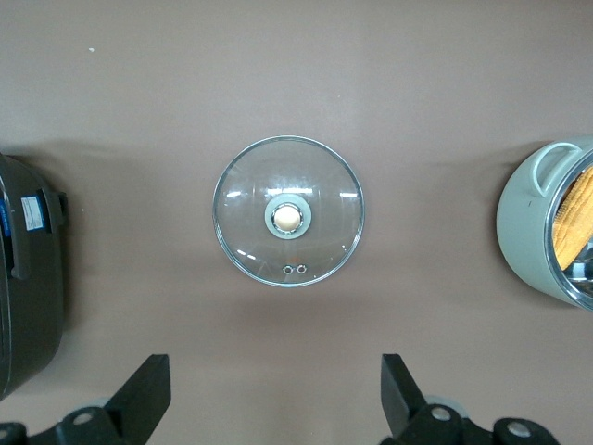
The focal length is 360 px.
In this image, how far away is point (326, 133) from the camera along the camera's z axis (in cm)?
55.3

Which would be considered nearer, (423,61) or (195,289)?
(423,61)

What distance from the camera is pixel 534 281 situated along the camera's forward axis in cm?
51.3

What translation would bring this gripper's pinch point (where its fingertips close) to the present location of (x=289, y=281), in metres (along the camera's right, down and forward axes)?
(-0.006, 0.027, 0.420)

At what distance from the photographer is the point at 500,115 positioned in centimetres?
54.6

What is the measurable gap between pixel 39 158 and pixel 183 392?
17.76 inches

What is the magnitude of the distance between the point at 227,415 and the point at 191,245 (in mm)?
306

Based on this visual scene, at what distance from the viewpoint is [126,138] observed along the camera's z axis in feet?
1.825

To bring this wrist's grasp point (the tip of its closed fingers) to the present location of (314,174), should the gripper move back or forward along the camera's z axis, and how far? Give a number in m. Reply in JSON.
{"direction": "forward", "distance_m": 0.397}

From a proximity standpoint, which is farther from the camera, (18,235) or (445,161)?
(445,161)

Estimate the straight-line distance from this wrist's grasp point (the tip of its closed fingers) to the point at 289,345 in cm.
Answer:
45.9

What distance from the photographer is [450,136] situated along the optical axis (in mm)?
552

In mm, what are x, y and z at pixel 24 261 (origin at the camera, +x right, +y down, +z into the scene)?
(-354, 45, 458)

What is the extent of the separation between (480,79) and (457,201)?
18.7 centimetres

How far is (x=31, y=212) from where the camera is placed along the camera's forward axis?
18.67 inches

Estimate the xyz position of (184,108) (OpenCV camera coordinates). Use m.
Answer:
(-0.176, -0.181, 0.549)

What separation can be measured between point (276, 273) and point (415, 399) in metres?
0.476

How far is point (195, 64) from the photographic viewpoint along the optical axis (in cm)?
54.0

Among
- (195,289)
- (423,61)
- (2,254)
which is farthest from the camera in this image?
(195,289)

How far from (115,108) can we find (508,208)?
608 millimetres

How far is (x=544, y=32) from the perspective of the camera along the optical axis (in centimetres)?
52.9

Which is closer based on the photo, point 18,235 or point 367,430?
point 18,235

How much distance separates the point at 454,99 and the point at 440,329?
1.208 ft

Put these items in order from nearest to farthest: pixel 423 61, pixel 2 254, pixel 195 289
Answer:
pixel 2 254, pixel 423 61, pixel 195 289

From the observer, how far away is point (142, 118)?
1.810ft

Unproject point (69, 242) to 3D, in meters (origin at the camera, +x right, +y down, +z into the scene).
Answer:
(-0.374, 0.026, 0.580)

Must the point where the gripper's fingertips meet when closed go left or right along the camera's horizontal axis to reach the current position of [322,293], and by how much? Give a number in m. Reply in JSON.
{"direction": "right", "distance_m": 0.049}
